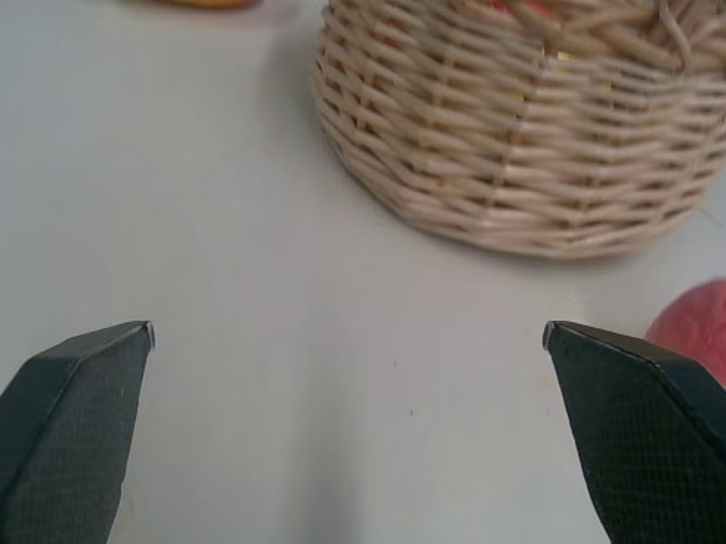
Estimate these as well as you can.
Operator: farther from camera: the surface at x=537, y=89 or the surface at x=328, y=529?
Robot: the surface at x=537, y=89
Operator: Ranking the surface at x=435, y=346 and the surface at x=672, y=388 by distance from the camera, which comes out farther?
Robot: the surface at x=435, y=346
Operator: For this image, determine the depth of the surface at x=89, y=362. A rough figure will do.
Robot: approximately 7 centimetres
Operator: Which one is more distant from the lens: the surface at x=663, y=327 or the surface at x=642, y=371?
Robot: the surface at x=663, y=327
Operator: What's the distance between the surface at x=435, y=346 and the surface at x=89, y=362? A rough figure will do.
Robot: approximately 15 centimetres
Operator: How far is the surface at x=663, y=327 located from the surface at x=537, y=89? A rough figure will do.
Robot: approximately 9 centimetres
